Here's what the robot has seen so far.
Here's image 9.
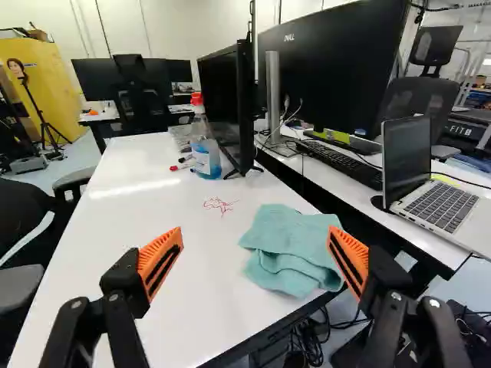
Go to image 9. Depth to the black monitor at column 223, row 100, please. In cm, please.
55.8
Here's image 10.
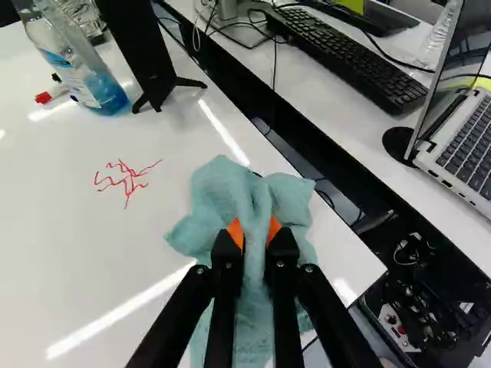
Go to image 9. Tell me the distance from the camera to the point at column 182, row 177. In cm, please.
65.3
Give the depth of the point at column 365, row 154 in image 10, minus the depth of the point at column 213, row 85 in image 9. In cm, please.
-30.7
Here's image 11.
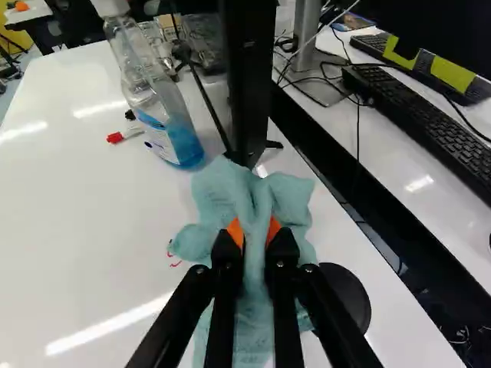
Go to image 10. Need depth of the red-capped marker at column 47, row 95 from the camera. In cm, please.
36.5
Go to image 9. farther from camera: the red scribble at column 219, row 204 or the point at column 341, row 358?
point at column 341, row 358
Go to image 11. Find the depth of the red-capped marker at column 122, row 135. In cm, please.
37.5
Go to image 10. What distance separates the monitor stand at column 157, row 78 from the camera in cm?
27.2
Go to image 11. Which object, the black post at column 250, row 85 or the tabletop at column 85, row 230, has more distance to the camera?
tabletop
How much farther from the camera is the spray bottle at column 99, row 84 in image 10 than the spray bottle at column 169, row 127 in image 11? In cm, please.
4.5
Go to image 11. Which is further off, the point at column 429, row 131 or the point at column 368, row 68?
point at column 368, row 68
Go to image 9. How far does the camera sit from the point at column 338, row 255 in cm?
15.6
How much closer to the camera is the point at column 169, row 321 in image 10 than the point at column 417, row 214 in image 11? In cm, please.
19.3
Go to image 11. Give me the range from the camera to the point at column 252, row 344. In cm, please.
14.1
